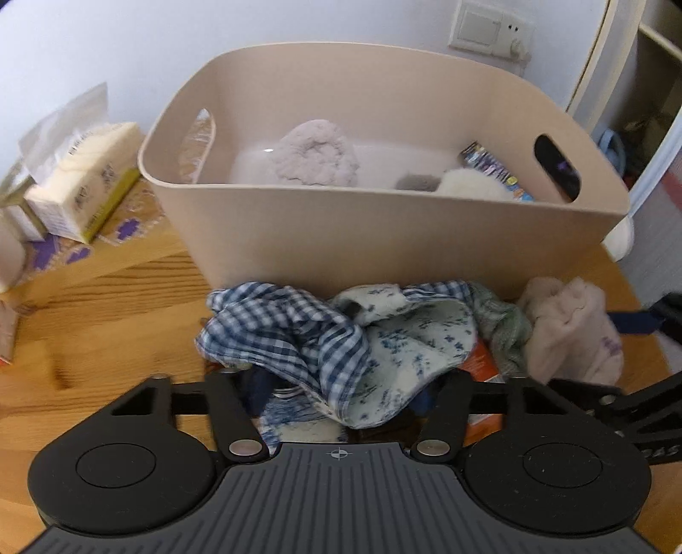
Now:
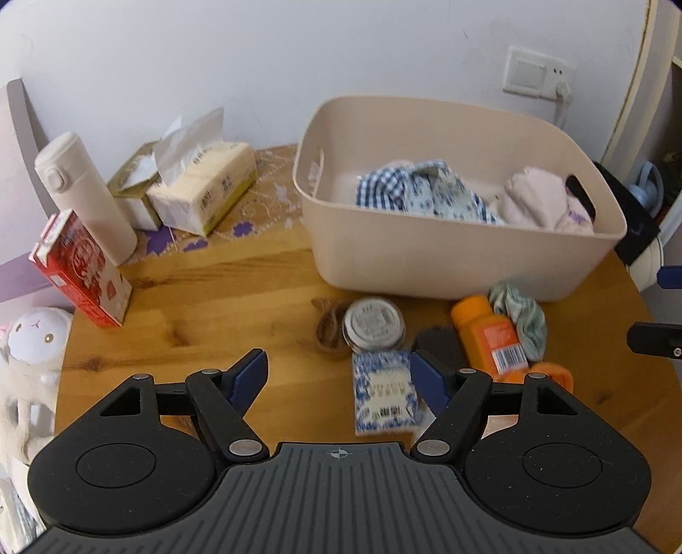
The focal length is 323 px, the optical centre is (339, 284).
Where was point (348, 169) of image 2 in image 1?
[252, 142]
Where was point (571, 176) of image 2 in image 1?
[543, 136]
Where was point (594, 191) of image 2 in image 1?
[577, 154]
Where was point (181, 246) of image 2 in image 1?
[65, 257]
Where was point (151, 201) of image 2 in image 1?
[31, 207]
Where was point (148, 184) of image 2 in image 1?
[26, 187]
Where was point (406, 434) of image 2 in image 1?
hidden
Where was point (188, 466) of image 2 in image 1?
on the gripper
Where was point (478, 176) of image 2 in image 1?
[425, 141]
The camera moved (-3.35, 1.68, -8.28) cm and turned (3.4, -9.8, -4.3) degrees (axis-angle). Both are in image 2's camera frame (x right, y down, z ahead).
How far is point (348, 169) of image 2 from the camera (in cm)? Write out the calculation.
Match in image 1: (252, 142)
Lens distortion: too large to triangulate
Estimated depth ≈ 38.3 cm
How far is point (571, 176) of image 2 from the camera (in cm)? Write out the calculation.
Match in image 1: (543, 136)
Lens distortion: too large to triangulate
Estimated depth ≈ 28.2 cm
